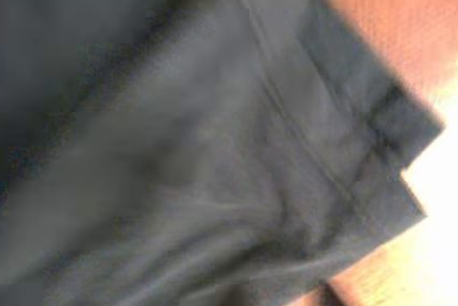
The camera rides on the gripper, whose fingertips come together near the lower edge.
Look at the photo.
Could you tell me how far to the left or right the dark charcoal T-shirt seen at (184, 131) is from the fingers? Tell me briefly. 50mm left to line up with the dark charcoal T-shirt.
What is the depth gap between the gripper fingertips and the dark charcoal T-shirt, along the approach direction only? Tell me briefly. 99mm along the approach axis.
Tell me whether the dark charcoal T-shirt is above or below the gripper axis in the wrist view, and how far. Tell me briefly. 13mm up.
